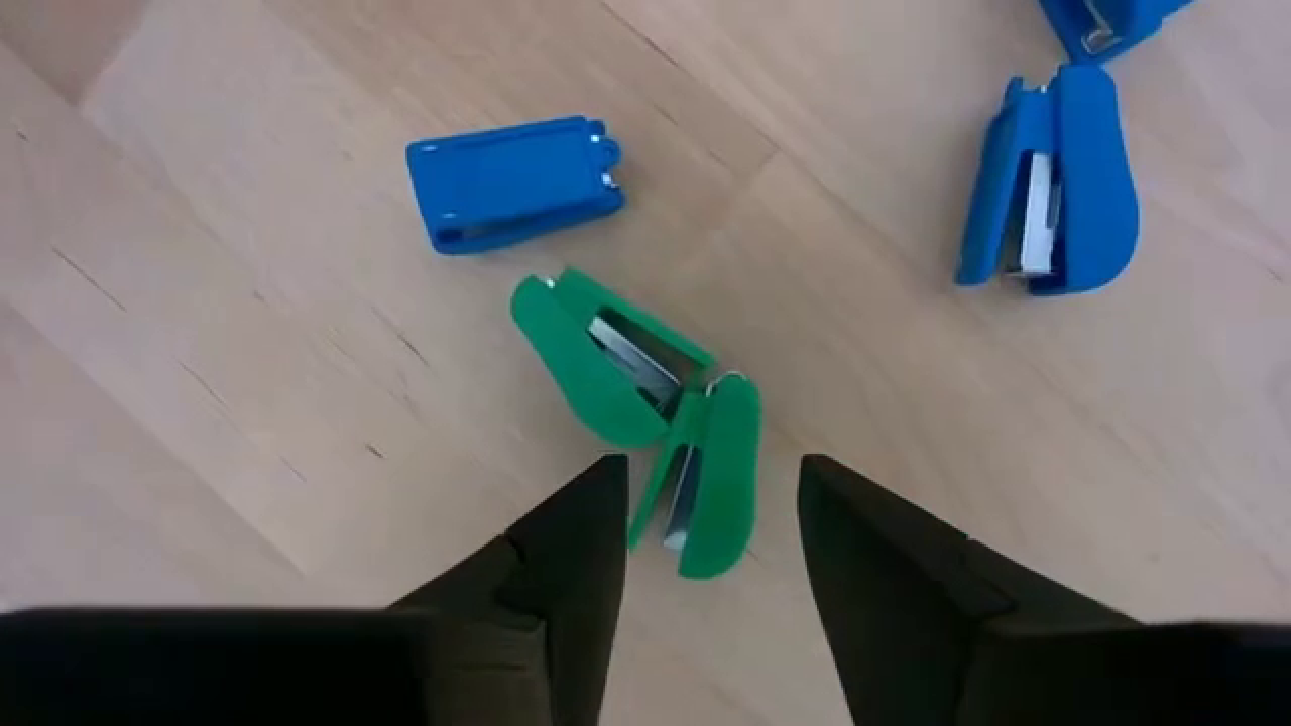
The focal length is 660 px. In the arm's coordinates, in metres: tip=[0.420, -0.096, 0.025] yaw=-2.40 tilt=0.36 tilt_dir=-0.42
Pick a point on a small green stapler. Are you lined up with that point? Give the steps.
Small green stapler: pixel (648, 392)
Where the gripper would land: (716, 470)
Error right in the picture ≈ -0.013 m
Error up in the picture ≈ 0.014 m
Picture right, in the arm's axes = (cos(yaw), sin(yaw)) = (cos(-2.40), sin(-2.40)) = (-0.737, -0.675)
Picture up, in the arm's axes = (-sin(yaw), cos(yaw)) = (0.675, -0.737)
Move = error right × picture right + error up × picture up = -0.013 × (-0.737, -0.675) + 0.014 × (0.675, -0.737) = (0.019, -0.002) m
Goal = tip + move = (0.420, -0.096) + (0.019, -0.002) = (0.439, -0.098) m
Distance to move = √(0.019² + (-0.002)²) = 0.019 m
Lined up (within 0.02 m)? 0.019 < 0.02, so yes
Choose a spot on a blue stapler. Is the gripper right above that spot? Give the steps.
Blue stapler: pixel (513, 182)
Where the gripper would land: (716, 470)
Error right in the picture ≈ -0.036 m
Error up in the picture ≈ 0.054 m
Picture right, in the arm's axes = (cos(yaw), sin(yaw)) = (cos(-2.40), sin(-2.40)) = (-0.737, -0.675)
Picture up, in the arm's axes = (-sin(yaw), cos(yaw)) = (0.675, -0.737)
Move = error right × picture right + error up × picture up = -0.036 × (-0.737, -0.675) + 0.054 × (0.675, -0.737) = (0.063, -0.015) m
Goal = tip + move = (0.420, -0.096) + (0.063, -0.015) = (0.483, -0.111) m
Distance to move = √(0.063² + (-0.015)²) = 0.065 m
Lined up (within 0.02 m)? 0.065 ≥ 0.02, so no
